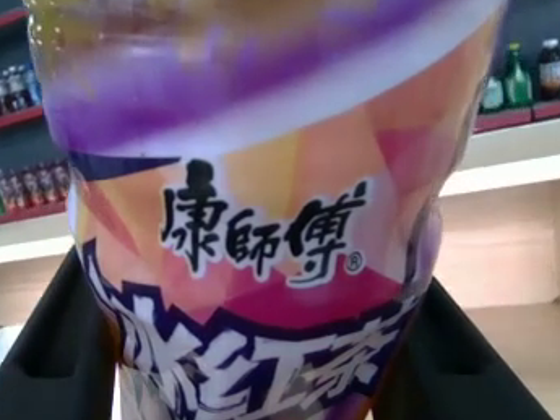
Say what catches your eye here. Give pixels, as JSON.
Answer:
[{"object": "bottle", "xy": [257, 224]}]

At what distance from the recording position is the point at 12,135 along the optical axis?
86.32 inches

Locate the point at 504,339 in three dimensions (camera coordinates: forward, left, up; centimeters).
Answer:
(50.3, -19.6, -11.6)

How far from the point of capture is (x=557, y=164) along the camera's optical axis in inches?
17.41

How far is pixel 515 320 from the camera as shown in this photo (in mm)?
528

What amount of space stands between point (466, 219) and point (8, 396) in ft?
1.593

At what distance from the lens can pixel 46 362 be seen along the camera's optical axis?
8.0cm

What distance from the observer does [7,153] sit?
2221mm

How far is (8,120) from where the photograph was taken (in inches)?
80.86

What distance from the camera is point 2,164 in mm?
2238

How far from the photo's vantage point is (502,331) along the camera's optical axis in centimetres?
51.4

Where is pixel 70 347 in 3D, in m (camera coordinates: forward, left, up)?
(0.083, 0.035, -0.023)
